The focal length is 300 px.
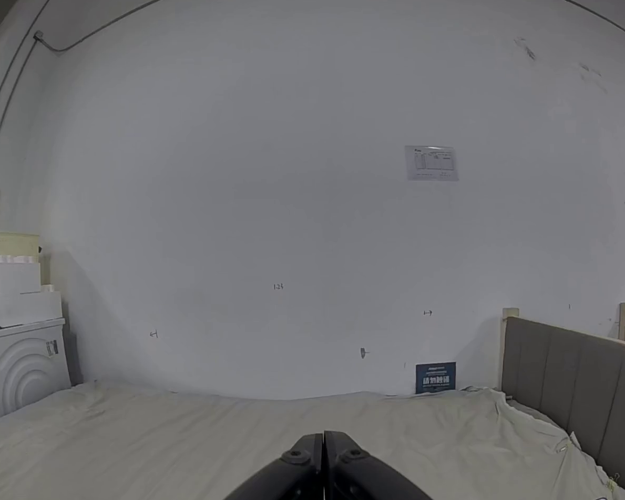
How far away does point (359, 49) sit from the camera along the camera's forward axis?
4.313 feet

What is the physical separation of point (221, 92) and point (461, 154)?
3.884ft

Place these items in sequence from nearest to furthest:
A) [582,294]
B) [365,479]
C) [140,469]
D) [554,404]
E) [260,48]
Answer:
1. [365,479]
2. [140,469]
3. [554,404]
4. [582,294]
5. [260,48]

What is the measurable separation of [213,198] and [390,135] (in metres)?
0.824

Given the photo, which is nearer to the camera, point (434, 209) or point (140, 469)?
point (140, 469)

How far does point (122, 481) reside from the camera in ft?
1.545

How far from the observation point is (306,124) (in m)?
1.296

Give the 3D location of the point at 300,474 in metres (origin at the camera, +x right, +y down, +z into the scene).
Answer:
(-0.004, 0.062, 0.067)

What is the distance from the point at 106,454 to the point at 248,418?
50.1 centimetres

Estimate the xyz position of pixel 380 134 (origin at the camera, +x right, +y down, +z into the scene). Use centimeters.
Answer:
(28.8, -51.6, 124.8)

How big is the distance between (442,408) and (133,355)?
4.717 feet

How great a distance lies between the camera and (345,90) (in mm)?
1294

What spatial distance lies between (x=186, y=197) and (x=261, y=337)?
0.738 m

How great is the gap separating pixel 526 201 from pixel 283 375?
4.396 feet

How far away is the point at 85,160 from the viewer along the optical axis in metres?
1.477

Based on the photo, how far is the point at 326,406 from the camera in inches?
38.98

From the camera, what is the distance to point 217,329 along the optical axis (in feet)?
4.058

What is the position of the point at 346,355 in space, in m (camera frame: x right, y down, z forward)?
(0.139, 0.427, 1.156)

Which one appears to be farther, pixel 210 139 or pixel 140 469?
pixel 210 139

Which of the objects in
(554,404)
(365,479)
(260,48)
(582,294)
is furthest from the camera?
(260,48)

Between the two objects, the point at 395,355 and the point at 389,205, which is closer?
the point at 395,355

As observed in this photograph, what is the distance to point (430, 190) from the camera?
3.917 feet

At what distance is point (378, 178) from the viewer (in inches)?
48.31
